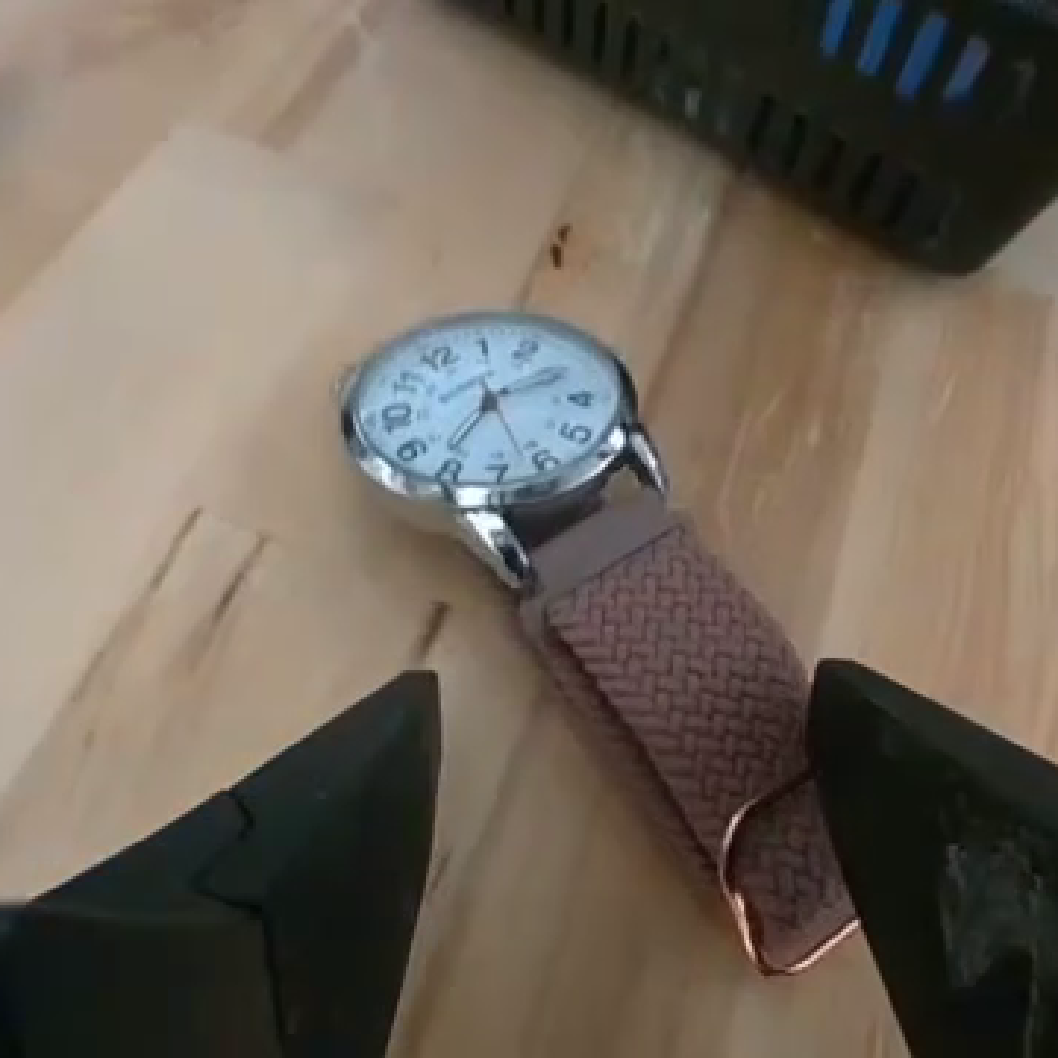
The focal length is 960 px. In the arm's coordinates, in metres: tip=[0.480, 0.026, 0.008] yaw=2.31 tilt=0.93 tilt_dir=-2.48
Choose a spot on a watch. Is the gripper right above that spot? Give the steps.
Watch: pixel (489, 415)
Where the gripper would land: (638, 704)
Gap right in the picture ≈ -0.019 m
Gap up in the picture ≈ 0.037 m
Picture right, in the arm's axes = (cos(yaw), sin(yaw)) = (cos(2.31), sin(2.31)) = (-0.674, 0.739)
Picture up, in the arm's axes = (-sin(yaw), cos(yaw)) = (-0.739, -0.674)
Move = gap right * picture right + gap up * picture up = -0.019 * (-0.674, 0.739) + 0.037 * (-0.739, -0.674) = (-0.015, -0.039) m
Goal = tip + move = (0.480, 0.026) + (-0.015, -0.039) = (0.465, -0.013) m
Distance to move = sqrt((-0.015)^2 + (-0.039)^2) = 0.042 m
Lined up (within 0.02 m)? 0.042 >= 0.02, so no
